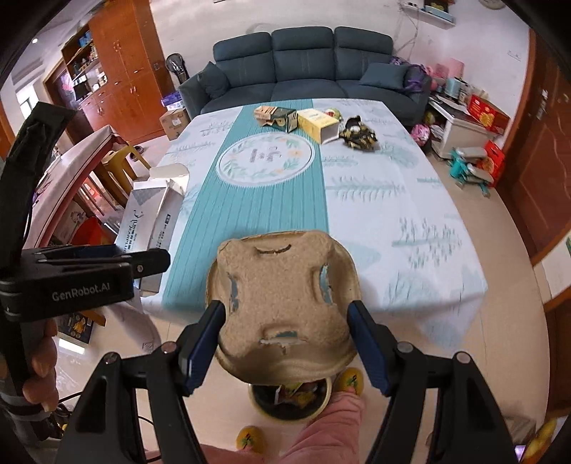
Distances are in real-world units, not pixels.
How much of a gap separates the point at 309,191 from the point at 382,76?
1.734 metres

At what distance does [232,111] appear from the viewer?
1.970ft

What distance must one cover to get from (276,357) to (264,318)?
22 millimetres

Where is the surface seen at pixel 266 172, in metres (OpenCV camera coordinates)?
(-0.036, -0.133, 0.382)

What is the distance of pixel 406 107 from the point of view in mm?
1254

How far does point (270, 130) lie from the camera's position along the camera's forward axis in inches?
18.89

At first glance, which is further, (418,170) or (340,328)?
(418,170)

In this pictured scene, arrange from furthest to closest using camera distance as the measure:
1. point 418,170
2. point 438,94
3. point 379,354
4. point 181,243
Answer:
point 438,94
point 418,170
point 181,243
point 379,354

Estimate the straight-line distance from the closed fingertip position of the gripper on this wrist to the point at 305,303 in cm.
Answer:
4.1

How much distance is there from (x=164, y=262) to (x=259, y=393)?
61.1 centimetres

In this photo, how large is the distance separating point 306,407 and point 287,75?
92.12 inches

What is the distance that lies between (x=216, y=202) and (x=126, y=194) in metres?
1.521

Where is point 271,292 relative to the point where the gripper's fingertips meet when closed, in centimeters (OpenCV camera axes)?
(-0.8, -1.6, -3.5)

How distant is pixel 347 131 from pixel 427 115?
6.062ft

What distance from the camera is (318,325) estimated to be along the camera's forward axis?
8.7 centimetres

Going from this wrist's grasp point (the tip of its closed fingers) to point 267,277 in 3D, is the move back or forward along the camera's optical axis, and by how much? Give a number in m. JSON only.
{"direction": "back", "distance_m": 0.031}

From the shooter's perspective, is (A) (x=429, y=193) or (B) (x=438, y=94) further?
(B) (x=438, y=94)

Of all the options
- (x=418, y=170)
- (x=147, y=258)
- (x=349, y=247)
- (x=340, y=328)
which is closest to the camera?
(x=340, y=328)

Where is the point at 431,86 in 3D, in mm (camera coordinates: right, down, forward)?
(1270, -1392, 1194)

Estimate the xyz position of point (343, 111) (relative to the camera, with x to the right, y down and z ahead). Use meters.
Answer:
(0.161, -0.379, 0.517)

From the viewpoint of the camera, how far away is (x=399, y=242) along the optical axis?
0.899 ft

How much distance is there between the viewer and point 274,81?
1635 mm

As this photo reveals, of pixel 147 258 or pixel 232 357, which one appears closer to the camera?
pixel 232 357

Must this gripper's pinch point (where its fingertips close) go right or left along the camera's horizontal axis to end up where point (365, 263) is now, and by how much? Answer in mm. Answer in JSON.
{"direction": "right", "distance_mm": 100}

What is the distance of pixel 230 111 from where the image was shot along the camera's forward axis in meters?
0.599

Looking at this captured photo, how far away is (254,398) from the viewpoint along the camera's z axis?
0.511 metres

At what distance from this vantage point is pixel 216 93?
1.480m
